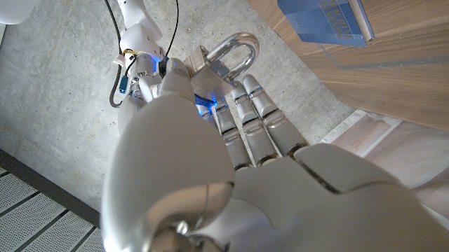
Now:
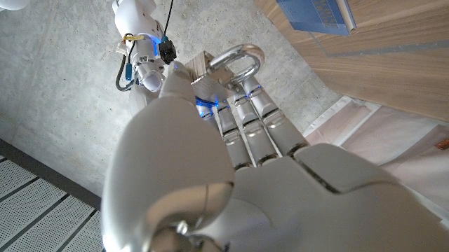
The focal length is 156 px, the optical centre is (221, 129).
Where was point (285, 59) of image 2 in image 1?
[292, 72]
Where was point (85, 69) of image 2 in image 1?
[90, 83]
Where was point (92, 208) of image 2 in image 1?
[92, 224]
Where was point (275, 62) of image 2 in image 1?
[282, 75]
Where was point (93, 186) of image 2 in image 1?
[93, 201]
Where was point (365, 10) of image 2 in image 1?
[386, 19]
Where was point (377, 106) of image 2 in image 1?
[398, 122]
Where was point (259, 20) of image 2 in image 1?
[264, 33]
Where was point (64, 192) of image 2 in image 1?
[64, 208]
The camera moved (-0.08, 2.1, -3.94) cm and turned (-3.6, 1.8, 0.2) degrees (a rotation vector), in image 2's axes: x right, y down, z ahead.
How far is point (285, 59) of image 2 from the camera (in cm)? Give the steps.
Match in image 1: (292, 72)
Lens distortion: small, but non-square pixels can throw off triangulation
Estimated depth ~ 82.9 cm
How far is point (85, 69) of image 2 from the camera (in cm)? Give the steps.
Match in image 1: (90, 83)
Lens distortion: small, but non-square pixels can throw off triangulation
Estimated depth ~ 88.5 cm
